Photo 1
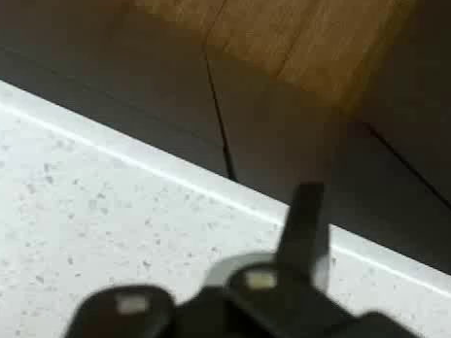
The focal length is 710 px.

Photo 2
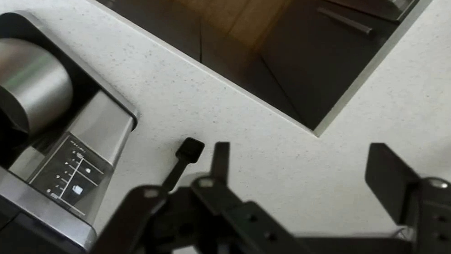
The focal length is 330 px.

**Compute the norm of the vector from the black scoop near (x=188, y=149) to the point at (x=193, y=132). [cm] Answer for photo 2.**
A straight line from the black scoop near (x=188, y=149) to the point at (x=193, y=132) would be 3.5 centimeters long.

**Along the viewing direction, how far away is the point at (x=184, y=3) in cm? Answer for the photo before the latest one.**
The camera sees the point at (x=184, y=3) at a depth of 123.5 centimeters.

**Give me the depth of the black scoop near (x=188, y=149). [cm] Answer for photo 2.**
The black scoop near (x=188, y=149) lies at roughly 63.1 centimeters from the camera.

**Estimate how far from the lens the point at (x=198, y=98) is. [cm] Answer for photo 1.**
The point at (x=198, y=98) lies at roughly 71.3 centimeters from the camera.

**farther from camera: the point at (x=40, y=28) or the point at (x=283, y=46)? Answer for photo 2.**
Checking the point at (x=40, y=28) against the point at (x=283, y=46), the farther from the camera turns out to be the point at (x=283, y=46).

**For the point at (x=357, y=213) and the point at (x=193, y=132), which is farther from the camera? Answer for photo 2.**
Between the point at (x=357, y=213) and the point at (x=193, y=132), the one lying at greater depth is the point at (x=357, y=213).

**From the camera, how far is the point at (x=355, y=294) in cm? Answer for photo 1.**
The distance from the camera to the point at (x=355, y=294) comes out to 37.8 centimeters.

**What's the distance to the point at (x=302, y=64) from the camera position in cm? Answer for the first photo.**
The image puts the point at (x=302, y=64) at a depth of 126.7 centimeters.

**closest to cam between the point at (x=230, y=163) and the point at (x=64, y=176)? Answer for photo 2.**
Between the point at (x=230, y=163) and the point at (x=64, y=176), the lens is nearest to the point at (x=64, y=176).

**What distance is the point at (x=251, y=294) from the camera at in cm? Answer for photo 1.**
The distance between the lens and the point at (x=251, y=294) is 11.5 centimeters.

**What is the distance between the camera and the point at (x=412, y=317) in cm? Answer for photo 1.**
The point at (x=412, y=317) lies at roughly 38.5 centimeters from the camera.

